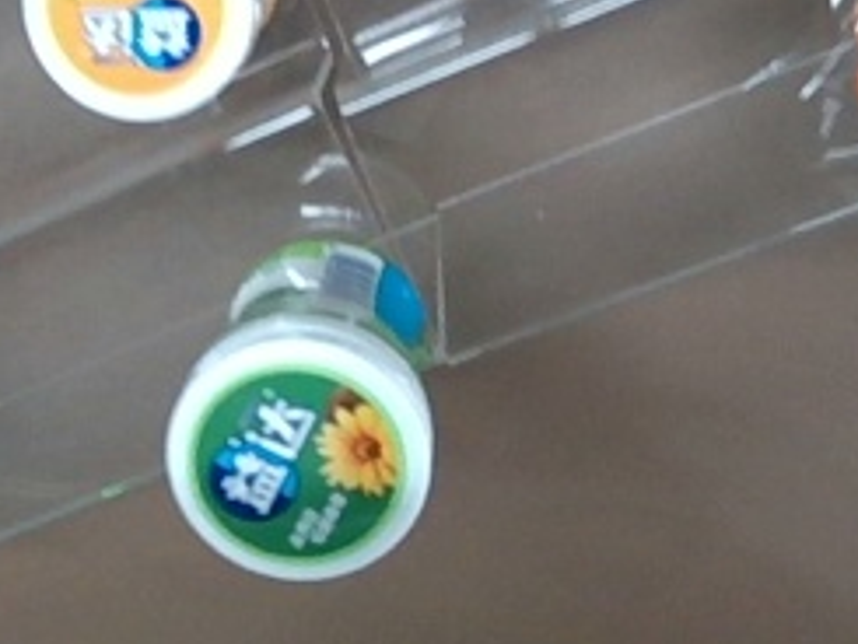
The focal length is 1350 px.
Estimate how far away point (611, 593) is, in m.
0.53
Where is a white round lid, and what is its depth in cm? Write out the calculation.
Pixel: (302, 439)
Opposite edges: (166, 448), (432, 448)
Size in pixels = 432 - 166 = 266 px
Real size ~ 5.5 cm
Depth = focal length * real size / size in pixels = 1350 * 5.5 / 266 = 27.9 cm
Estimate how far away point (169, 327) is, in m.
0.52
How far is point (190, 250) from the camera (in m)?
0.51
